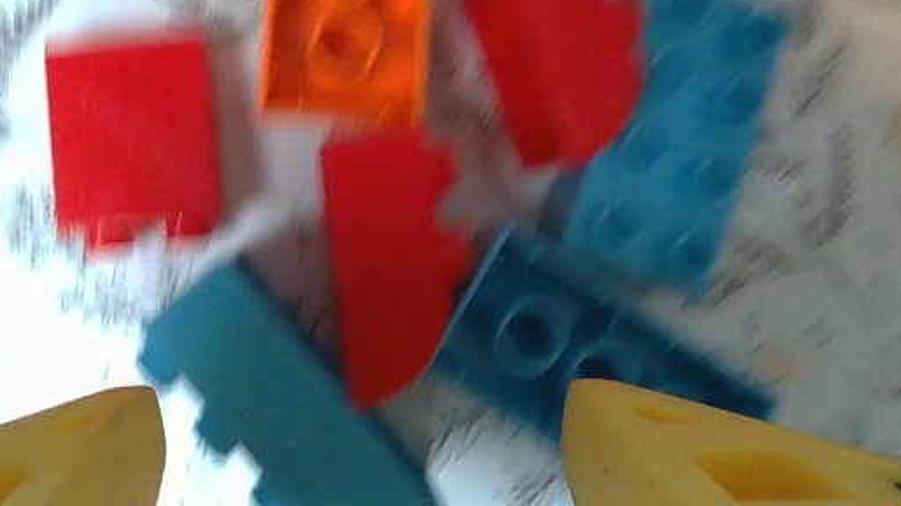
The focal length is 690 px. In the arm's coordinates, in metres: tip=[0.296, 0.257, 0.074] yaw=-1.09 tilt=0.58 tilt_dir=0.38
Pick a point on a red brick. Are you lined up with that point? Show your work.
Red brick: at (396, 253)
Going straight down, the gripper lands at: (354, 382)
Error right in the picture ≈ 0.008 m
Error up in the picture ≈ 0.022 m
Picture right, in the arm's axes = (cos(yaw), sin(yaw)) = (cos(-1.09), sin(-1.09)) = (0.462, -0.887)
Picture up, in the arm's axes = (-sin(yaw), cos(yaw)) = (0.887, 0.462)
Move = error right * picture right + error up * picture up = 0.008 * (0.462, -0.887) + 0.022 * (0.887, 0.462) = (0.023, 0.003) m
Target = tip + move = (0.296, 0.257) + (0.023, 0.003) = (0.319, 0.260) m
Length of the move = sqrt(0.023^2 + 0.003^2) = 0.023 m
Lined up (within 0.02 m)? 0.023 >= 0.02, so no
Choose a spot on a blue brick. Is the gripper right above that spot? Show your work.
Blue brick: at (291, 419)
Going straight down, the gripper lands at: (354, 382)
Error right in the picture ≈ -0.010 m
Error up in the picture ≈ -0.006 m
Picture right, in the arm's axes = (cos(yaw), sin(yaw)) = (cos(-1.09), sin(-1.09)) = (0.462, -0.887)
Picture up, in the arm's axes = (-sin(yaw), cos(yaw)) = (0.887, 0.462)
Move = error right * picture right + error up * picture up = -0.010 * (0.462, -0.887) + (-0.006) * (0.887, 0.462) = (-0.010, 0.006) m
Target = tip + move = (0.296, 0.257) + (-0.010, 0.006) = (0.286, 0.263) m
Length of the move = sqrt((-0.010)^2 + 0.006^2) = 0.012 m
Lined up (within 0.02 m)? 0.012 < 0.02, so yes
